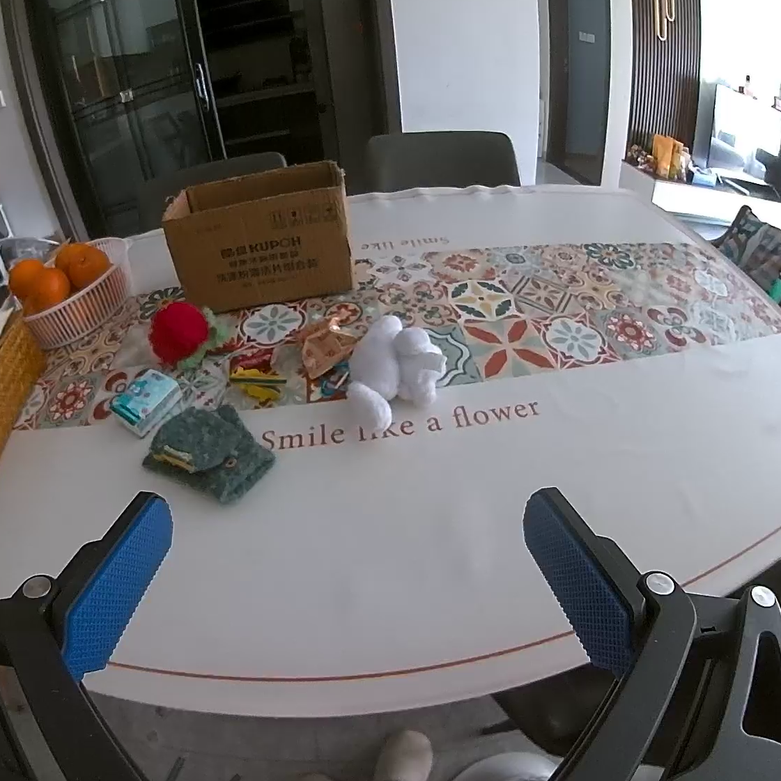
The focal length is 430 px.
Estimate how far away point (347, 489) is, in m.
0.36
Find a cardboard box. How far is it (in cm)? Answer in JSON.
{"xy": [261, 237], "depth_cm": 50.4}
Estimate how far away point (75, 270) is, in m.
0.54
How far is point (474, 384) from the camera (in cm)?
43.1
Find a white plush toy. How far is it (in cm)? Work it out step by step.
Location: (393, 363)
Endpoints: (347, 393), (434, 344)
Size in the image = √((434 − 347)² + (393 − 344)²) = 100 px
Actual size ≈ 9.3 cm
Distance = focal length × actual size ÷ size in the image = 430 × 9.3 ÷ 100 = 40.0 cm
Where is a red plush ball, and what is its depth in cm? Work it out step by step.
Location: (180, 328)
Endpoints: (154, 353), (198, 309)
Size in the image = √((198 − 154)² + (353 − 309)²) = 62 px
Actual size ≈ 7.3 cm
Distance = focal length × actual size ÷ size in the image = 430 × 7.3 ÷ 62 = 50.6 cm
